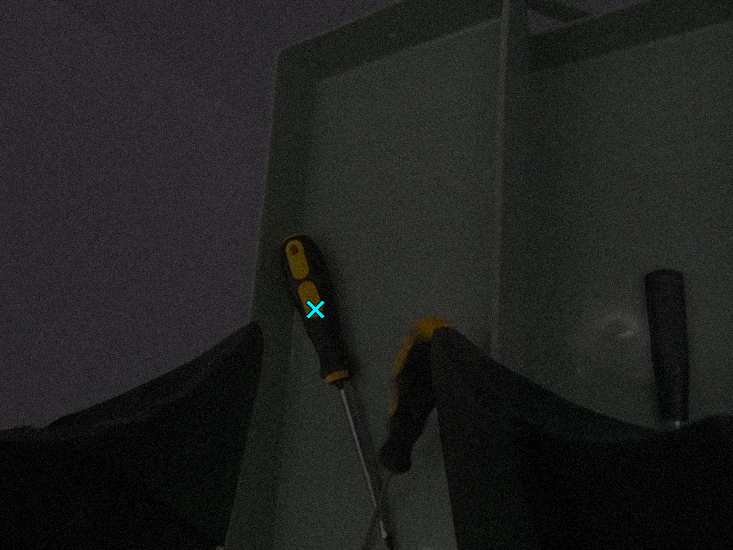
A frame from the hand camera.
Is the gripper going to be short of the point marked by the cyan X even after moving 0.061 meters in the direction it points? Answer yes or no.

yes

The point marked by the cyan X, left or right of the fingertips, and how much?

0.027 meters to the left

